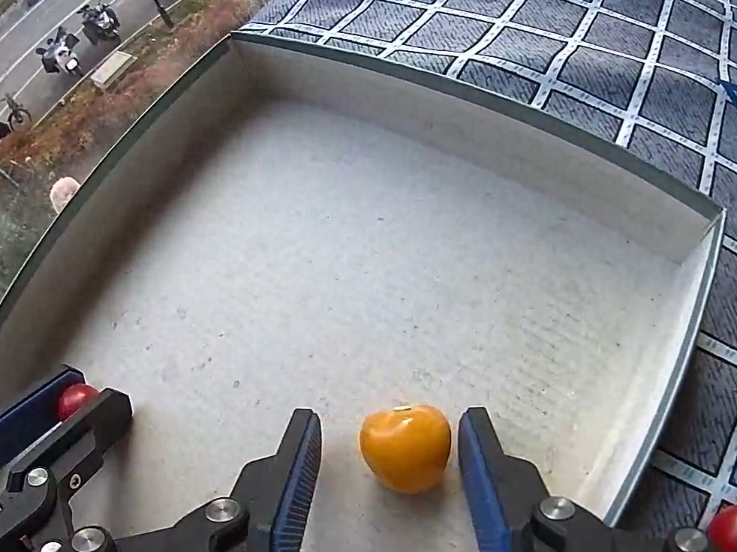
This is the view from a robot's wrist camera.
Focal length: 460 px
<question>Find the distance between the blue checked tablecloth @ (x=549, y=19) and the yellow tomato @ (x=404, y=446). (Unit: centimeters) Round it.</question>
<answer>roughly 22 cm</answer>
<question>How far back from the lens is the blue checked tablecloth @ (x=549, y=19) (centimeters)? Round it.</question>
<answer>About 20 cm.</answer>
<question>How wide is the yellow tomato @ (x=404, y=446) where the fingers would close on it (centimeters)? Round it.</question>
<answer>Approximately 2 cm.</answer>
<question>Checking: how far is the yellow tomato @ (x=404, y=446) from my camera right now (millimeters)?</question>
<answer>Approximately 107 mm.</answer>
